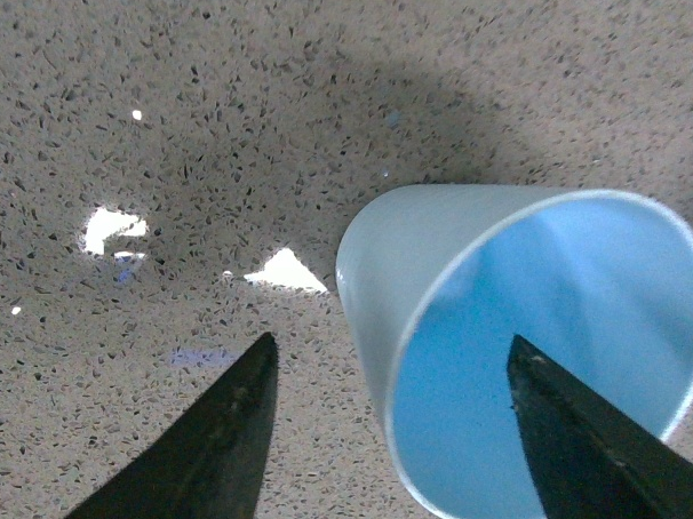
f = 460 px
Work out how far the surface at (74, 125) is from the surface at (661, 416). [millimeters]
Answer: Roughly 169 millimeters in a straight line.
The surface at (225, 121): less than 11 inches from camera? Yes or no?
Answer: Yes
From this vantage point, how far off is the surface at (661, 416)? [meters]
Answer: 0.10 meters, roughly.
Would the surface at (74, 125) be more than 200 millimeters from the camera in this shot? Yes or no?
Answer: No
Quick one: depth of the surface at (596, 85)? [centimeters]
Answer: Looks like 17 centimeters.
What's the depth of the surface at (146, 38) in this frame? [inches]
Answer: The surface at (146, 38) sits about 5 inches away.
